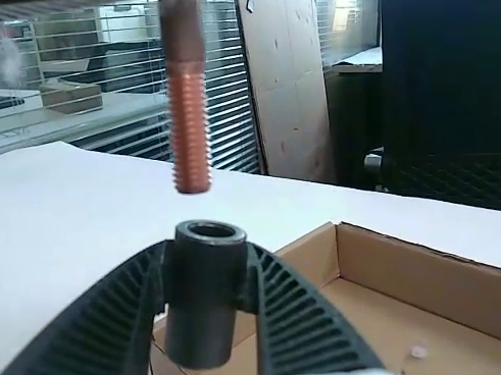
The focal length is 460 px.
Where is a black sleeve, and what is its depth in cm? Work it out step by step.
Location: (206, 291)
Opposite edges: (198, 369), (208, 221)
Apparent size = √((208 - 198)² + (369 - 221)²) = 148 px
Actual size ≈ 4.2 cm
Distance from the camera = focal length · actual size / apparent size = 460 · 4.2 / 148 = 13.1 cm
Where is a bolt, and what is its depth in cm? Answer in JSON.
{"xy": [189, 94], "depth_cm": 10.0}
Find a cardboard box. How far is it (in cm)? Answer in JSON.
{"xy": [444, 281], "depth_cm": 26.6}
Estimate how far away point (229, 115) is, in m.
1.063
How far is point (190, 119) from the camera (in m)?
0.101
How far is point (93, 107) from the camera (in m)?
0.815
